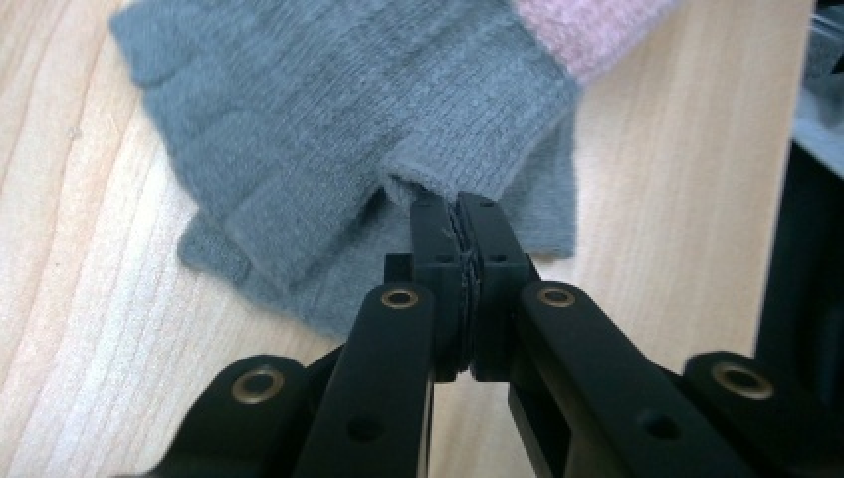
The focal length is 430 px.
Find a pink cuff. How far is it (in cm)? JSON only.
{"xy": [588, 30], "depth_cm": 12.8}
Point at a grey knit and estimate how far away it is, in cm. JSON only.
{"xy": [327, 102], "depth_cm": 12.2}
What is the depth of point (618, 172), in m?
0.15
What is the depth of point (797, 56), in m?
0.17
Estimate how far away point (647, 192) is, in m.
0.15
